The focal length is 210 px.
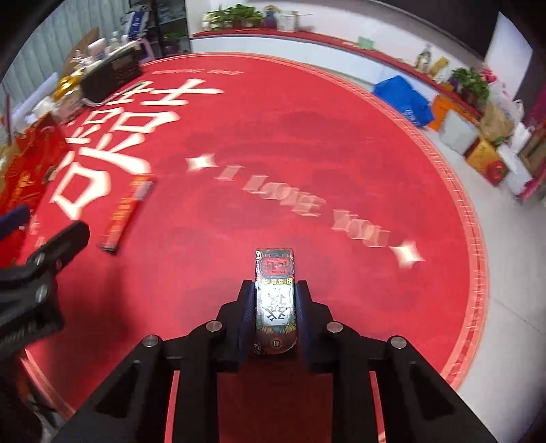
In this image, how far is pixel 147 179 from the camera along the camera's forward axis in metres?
0.17

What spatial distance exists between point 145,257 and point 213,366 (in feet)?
0.36

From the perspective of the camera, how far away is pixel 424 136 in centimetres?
22.8

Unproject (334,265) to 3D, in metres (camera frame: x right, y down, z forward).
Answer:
(0.041, 0.022, 0.139)

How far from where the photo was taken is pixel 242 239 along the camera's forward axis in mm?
145

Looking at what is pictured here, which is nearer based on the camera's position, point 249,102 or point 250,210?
point 250,210

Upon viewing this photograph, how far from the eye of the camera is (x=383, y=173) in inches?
7.15

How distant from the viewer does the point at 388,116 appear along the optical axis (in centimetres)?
23.9

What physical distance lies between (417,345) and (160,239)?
20.9cm

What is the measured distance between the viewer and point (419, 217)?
162mm

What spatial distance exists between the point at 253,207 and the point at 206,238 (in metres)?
0.04

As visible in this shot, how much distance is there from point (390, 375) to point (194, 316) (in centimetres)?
11.4

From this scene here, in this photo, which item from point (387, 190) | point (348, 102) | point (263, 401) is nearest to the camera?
point (263, 401)

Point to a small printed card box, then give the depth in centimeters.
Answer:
(274, 292), 11.4 centimeters

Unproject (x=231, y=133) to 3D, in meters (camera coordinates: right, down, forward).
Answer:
(-0.045, -0.103, 0.197)

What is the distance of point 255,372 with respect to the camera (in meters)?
0.11

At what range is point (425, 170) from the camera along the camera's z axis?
192mm

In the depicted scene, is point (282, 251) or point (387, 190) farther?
point (387, 190)

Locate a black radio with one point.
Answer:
(111,73)
